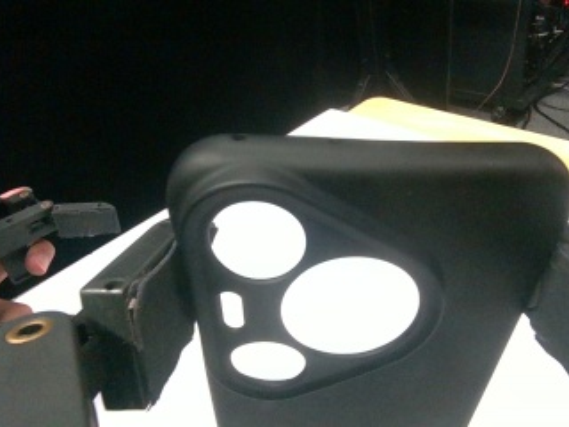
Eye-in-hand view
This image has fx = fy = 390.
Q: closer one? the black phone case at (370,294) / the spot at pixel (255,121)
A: black phone case at (370,294)
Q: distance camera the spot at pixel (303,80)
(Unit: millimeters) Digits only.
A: 1373
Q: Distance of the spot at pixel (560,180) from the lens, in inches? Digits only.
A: 2.7
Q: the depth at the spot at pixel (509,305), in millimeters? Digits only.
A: 80
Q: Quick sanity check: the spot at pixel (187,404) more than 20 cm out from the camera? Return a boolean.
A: True
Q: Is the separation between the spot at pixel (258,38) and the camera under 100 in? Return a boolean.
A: True
